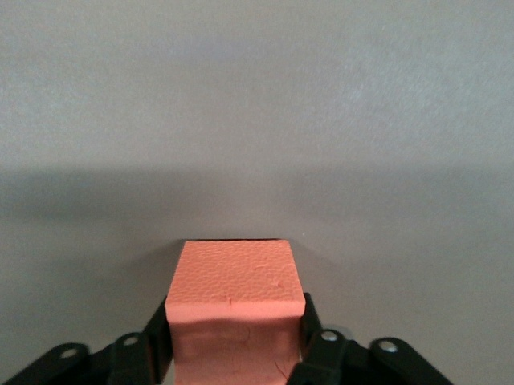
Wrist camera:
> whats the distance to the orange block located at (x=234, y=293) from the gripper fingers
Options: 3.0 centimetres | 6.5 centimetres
3.0 centimetres
